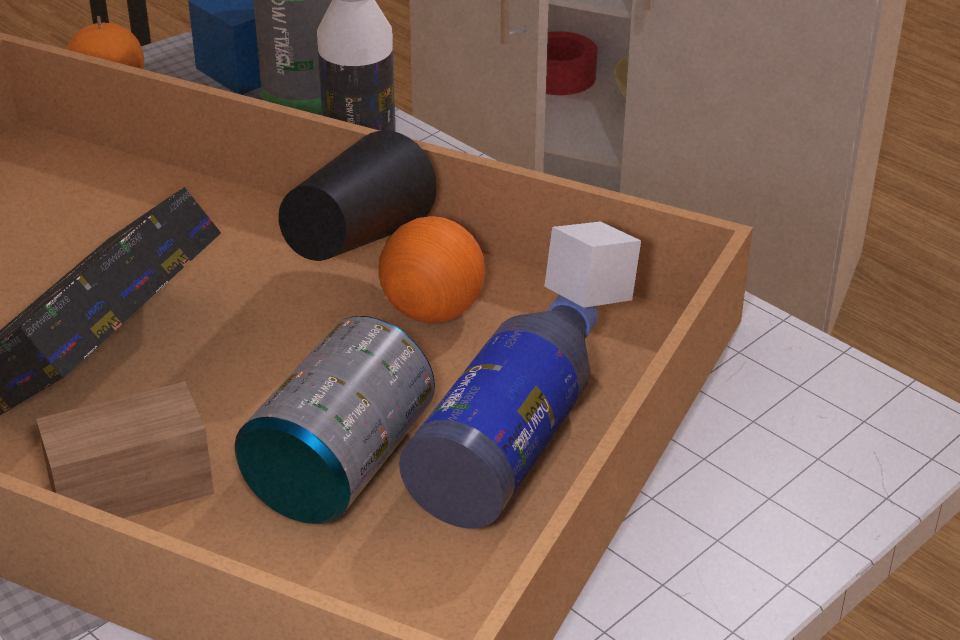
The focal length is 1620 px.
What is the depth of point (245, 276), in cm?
110.8
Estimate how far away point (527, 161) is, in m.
2.127
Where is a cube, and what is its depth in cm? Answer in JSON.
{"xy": [592, 264], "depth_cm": 98.1}
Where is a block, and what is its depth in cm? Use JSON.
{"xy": [129, 452], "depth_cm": 89.6}
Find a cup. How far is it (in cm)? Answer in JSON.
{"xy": [359, 197], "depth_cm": 100.1}
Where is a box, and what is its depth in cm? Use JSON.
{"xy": [99, 296], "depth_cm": 96.0}
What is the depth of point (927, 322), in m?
2.399
